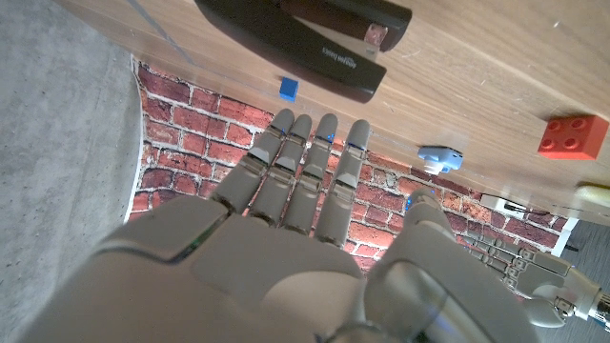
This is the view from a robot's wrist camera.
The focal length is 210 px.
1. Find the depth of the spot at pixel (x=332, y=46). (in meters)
About 0.147 meters.
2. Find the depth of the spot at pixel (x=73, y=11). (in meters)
About 0.401 meters.
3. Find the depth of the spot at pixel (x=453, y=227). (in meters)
About 0.838 meters.
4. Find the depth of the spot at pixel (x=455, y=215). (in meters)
About 0.851 meters.
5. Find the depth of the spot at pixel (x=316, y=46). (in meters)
About 0.146 meters.
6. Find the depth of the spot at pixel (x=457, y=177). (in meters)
About 0.723 meters.
